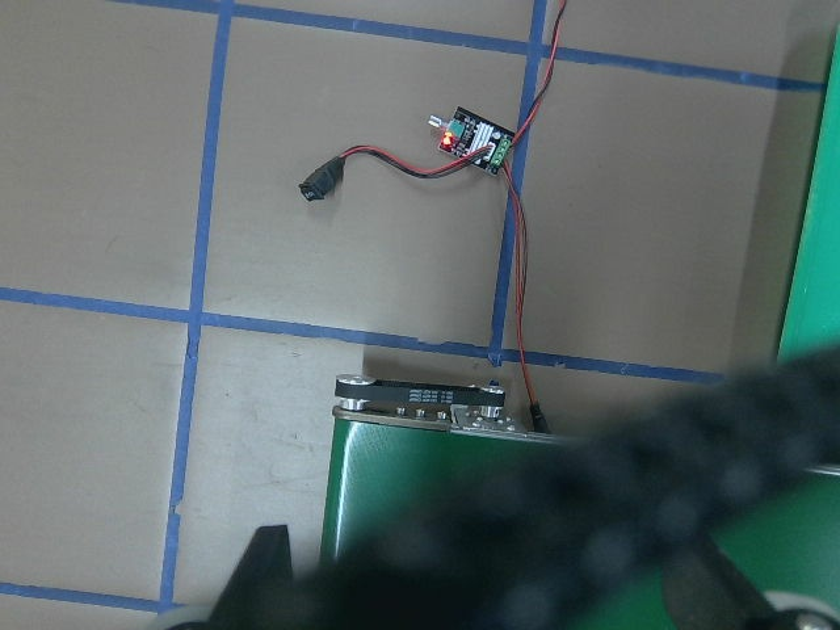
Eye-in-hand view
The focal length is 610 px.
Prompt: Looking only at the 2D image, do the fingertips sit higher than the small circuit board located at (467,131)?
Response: No.

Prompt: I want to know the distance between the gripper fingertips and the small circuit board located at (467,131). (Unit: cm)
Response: 36.5 cm.

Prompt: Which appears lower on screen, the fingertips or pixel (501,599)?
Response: Pixel (501,599).

